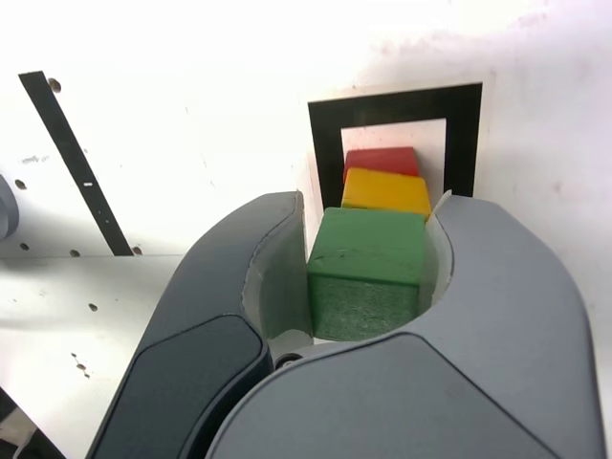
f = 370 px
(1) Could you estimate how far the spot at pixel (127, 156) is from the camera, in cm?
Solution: 26.5 centimeters
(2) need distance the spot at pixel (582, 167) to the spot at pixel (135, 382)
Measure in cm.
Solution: 25.3 centimeters
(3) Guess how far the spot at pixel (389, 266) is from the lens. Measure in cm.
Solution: 12.1 centimeters
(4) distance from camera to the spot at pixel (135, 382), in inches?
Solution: 2.6 inches
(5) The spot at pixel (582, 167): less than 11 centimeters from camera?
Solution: no
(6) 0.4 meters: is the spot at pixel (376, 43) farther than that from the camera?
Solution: no
